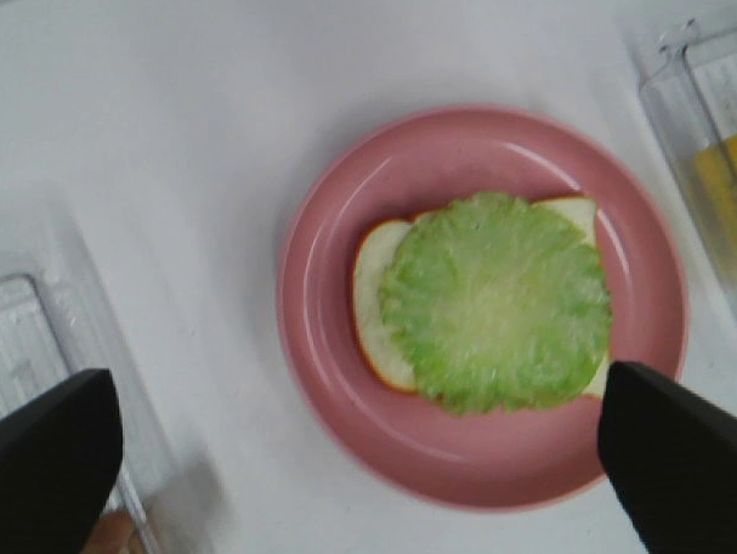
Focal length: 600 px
Can you tell how far the spot at (x=733, y=133) is from the camera?
Answer: Measured from the camera, the spot at (x=733, y=133) is 34.8 cm away.
Depth to the spot at (x=353, y=136), please.
Answer: In camera coordinates, the spot at (x=353, y=136) has a depth of 32.9 cm.
What's the range from the camera to the spot at (x=555, y=417)?
Answer: The camera is separated from the spot at (x=555, y=417) by 32.3 cm.
What's the distance from my viewpoint to the spot at (x=606, y=188)?
Answer: The distance between the lens and the spot at (x=606, y=188) is 31.9 cm.
how far away is the spot at (x=258, y=322) from the camera in this shot
Answer: Measured from the camera, the spot at (x=258, y=322) is 32.1 cm away.
quick q: the spot at (x=536, y=72) under 20 cm from the cam?
Answer: no
